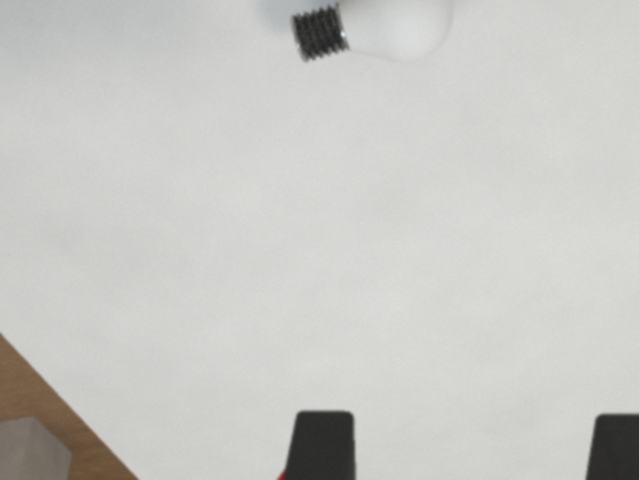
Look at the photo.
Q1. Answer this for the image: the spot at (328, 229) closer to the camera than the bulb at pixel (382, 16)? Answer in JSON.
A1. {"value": false}

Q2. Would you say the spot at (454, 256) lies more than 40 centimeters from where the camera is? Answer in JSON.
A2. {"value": false}

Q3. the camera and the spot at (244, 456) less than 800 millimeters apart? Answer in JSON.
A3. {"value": true}

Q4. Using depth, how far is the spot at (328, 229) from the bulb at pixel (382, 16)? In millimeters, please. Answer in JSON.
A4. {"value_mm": 91}

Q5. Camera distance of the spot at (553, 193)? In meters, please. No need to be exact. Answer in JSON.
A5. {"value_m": 0.24}

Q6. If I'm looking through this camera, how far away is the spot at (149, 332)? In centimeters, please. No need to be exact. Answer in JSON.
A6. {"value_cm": 28}

